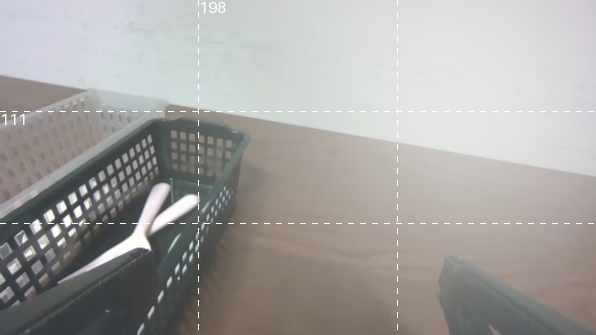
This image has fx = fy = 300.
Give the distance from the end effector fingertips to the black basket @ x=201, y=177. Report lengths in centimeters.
33.1 cm
